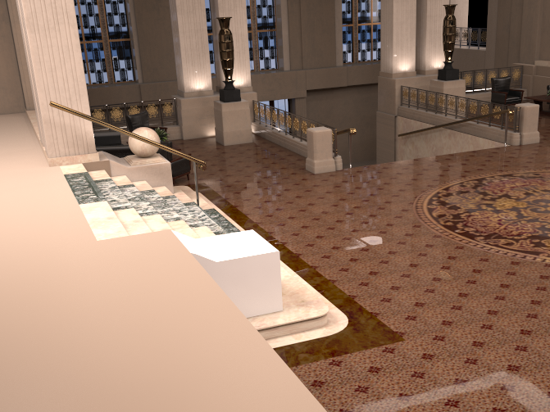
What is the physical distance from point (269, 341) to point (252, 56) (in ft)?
66.0

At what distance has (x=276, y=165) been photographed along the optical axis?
14.8 metres

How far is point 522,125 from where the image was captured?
1554 cm

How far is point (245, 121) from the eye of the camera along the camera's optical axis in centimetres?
1714

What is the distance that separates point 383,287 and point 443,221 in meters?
2.73

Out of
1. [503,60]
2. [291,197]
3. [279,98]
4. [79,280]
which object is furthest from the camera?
[279,98]

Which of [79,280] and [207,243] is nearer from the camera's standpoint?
[79,280]

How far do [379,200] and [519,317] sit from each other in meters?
4.82

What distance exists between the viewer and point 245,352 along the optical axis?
16.0ft

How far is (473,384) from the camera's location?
6.13 m

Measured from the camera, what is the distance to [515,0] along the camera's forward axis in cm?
2225

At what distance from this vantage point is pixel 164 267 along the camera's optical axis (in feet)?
21.7

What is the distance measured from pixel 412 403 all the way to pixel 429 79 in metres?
15.4

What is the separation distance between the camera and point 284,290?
26.4 ft

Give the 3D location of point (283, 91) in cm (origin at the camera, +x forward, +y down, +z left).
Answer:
(2582, -397, -30)

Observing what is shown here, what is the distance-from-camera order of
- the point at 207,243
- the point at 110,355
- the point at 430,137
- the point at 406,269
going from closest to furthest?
the point at 110,355, the point at 207,243, the point at 406,269, the point at 430,137

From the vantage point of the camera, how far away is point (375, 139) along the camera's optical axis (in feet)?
92.8

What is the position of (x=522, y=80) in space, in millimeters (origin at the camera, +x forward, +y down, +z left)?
(21713, -3697, -7349)

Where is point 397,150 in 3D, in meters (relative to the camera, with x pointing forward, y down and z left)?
(20.22, -1.53, -3.39)

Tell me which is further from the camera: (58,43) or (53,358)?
(58,43)

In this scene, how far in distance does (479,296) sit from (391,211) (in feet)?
11.5

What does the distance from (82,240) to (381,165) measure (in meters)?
8.10

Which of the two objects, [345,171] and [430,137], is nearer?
[345,171]
